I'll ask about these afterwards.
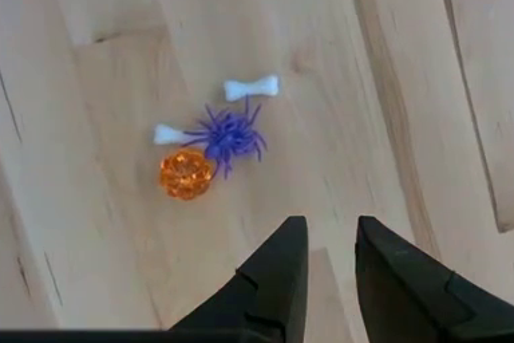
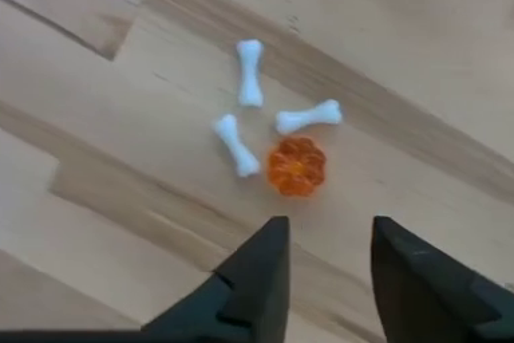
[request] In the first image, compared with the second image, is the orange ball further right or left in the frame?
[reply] left
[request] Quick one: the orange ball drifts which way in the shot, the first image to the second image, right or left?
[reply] right
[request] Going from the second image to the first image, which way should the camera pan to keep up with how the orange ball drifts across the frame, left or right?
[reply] left
